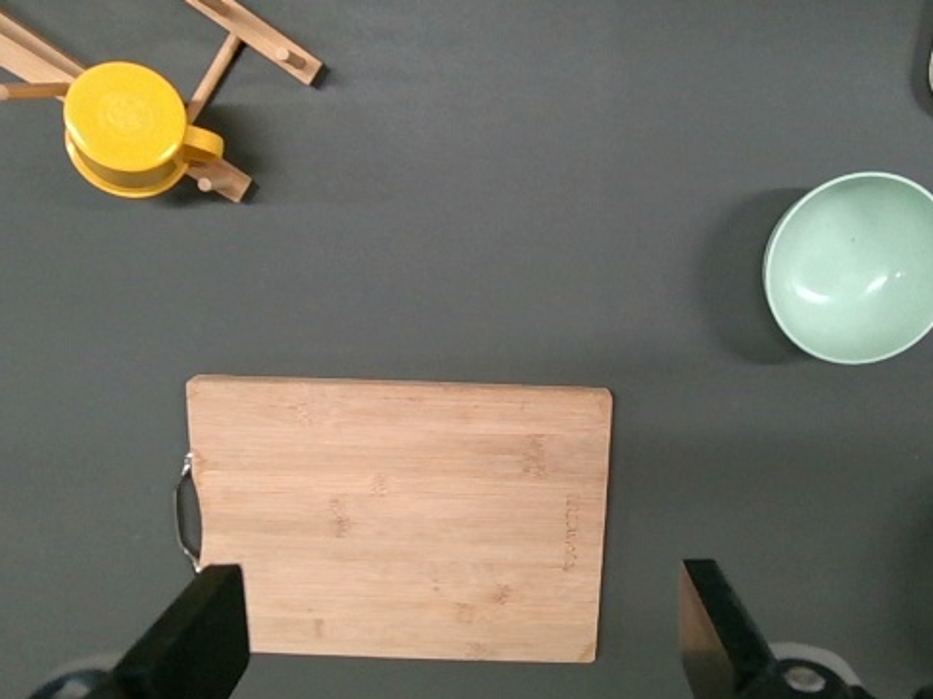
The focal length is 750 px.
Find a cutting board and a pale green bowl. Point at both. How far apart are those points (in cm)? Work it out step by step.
Cutting board: pixel (398, 517), depth ~ 59.8 cm
Pale green bowl: pixel (862, 258), depth ~ 55.5 cm
Offset across the image ~ 40.9 cm
Depth offset = 59.8 - 55.5 = 4.3 cm
Straight-line distance = sqrt(offset across the image**2 + depth offset**2) = sqrt(40.9**2 + 4.3**2) = 41.1 cm
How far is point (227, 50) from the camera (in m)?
0.53
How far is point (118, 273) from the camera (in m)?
0.57
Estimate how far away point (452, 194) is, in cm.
55.7
